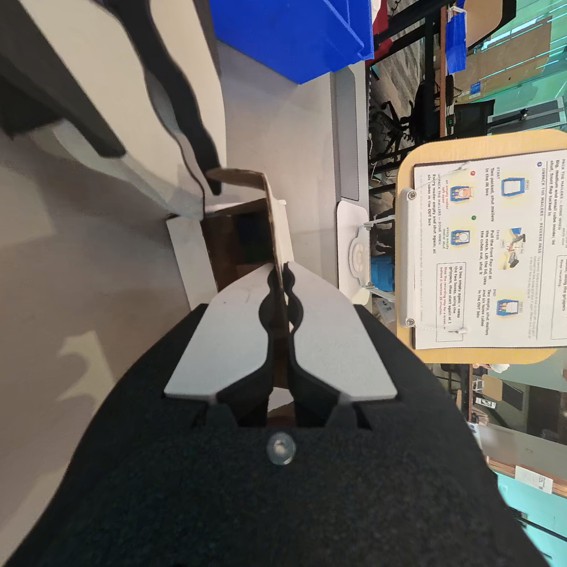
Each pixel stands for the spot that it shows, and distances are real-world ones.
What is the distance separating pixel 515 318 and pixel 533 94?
640.5 centimetres

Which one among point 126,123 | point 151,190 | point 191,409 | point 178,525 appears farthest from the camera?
point 151,190

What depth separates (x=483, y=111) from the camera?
2401 mm

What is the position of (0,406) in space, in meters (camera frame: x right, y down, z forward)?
(-0.160, 0.069, 0.134)

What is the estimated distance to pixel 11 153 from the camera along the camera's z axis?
0.136m

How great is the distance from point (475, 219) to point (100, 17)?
43.8cm

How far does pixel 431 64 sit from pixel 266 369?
271.2cm

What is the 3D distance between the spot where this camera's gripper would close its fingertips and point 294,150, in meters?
0.272

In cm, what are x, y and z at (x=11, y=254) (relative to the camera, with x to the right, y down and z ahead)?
(-15.6, -1.7, 13.7)

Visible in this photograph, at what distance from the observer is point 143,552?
3.7 cm

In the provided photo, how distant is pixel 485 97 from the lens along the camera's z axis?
4.261 metres

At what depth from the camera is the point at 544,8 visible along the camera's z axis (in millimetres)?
3782

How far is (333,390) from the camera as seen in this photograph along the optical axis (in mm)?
64

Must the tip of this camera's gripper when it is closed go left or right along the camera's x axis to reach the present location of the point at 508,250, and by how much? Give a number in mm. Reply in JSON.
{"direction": "right", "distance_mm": 332}

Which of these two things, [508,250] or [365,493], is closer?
[365,493]

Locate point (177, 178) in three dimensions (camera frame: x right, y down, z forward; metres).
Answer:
(-0.050, -0.050, 0.112)

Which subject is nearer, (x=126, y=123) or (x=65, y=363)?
(x=126, y=123)

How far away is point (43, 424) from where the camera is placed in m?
0.148

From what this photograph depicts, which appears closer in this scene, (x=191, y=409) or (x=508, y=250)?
(x=191, y=409)

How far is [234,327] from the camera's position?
84mm

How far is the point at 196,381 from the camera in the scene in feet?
0.216

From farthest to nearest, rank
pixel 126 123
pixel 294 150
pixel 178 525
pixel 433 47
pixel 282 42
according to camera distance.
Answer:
pixel 433 47
pixel 294 150
pixel 282 42
pixel 126 123
pixel 178 525

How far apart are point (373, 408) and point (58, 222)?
0.203m

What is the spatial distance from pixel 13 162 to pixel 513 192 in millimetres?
528

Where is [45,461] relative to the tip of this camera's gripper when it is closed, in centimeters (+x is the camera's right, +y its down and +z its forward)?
(-14.9, 12.2, 0.6)

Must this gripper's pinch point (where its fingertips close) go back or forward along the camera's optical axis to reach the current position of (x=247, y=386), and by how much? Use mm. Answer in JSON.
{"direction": "back", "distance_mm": 76}

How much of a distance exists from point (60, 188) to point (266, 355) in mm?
178
